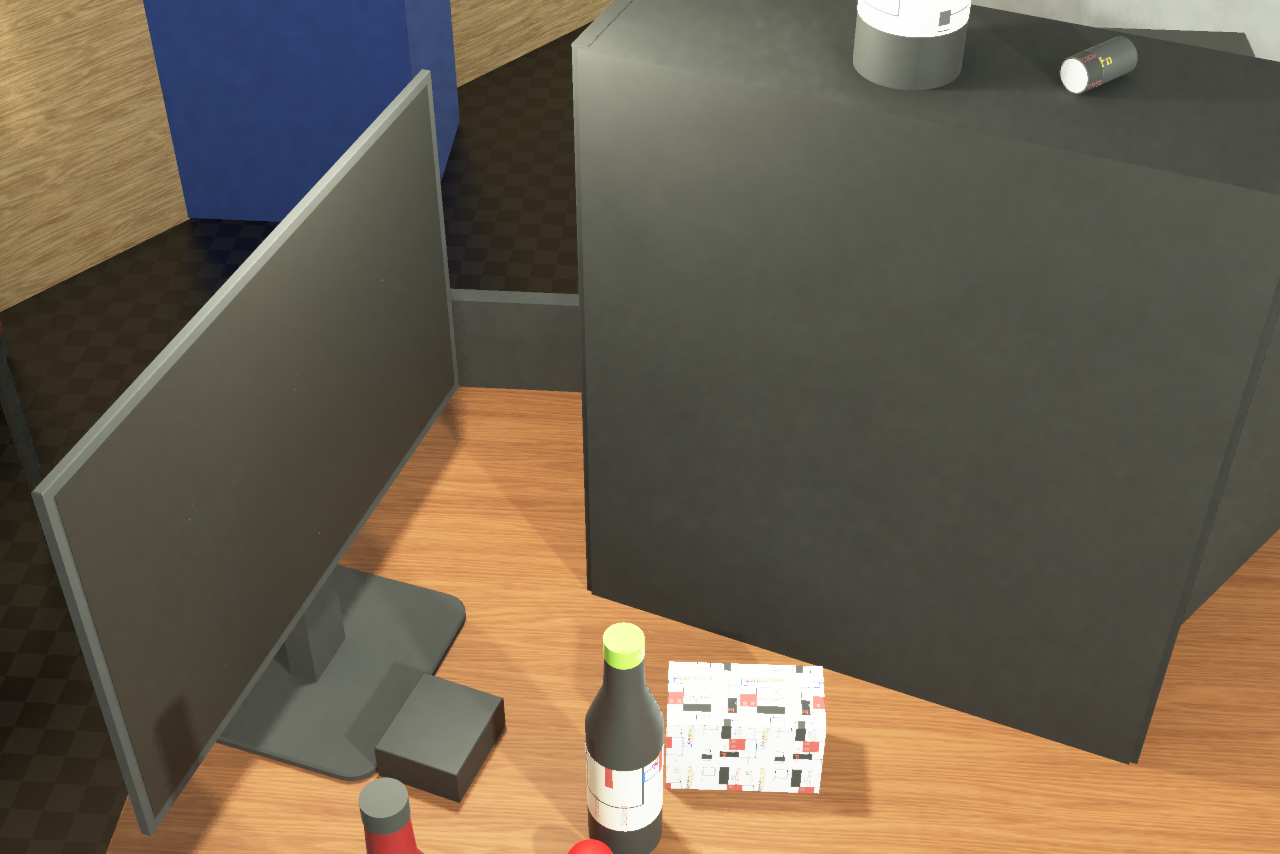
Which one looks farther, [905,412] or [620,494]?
[620,494]

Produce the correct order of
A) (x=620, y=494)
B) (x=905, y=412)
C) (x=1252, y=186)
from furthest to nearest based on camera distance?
(x=620, y=494) > (x=905, y=412) > (x=1252, y=186)

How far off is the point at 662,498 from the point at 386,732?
0.999 feet

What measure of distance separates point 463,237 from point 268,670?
2.129 metres

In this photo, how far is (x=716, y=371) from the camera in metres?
1.318

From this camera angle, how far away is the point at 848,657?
4.788 feet

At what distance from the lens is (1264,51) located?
350.4cm

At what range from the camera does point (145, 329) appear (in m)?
3.258

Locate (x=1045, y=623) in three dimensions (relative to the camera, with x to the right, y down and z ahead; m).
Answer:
(0.328, 0.159, 1.340)

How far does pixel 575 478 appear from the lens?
1.672 m

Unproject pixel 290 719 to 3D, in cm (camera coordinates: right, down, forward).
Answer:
(-30.0, 25.1, 142.3)

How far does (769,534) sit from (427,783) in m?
0.352

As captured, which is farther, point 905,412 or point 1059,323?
point 905,412

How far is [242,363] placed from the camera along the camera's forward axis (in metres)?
1.182

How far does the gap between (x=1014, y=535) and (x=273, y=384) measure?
0.581 m

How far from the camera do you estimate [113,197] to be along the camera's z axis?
3.382 m

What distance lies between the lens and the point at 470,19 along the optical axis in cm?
391.8
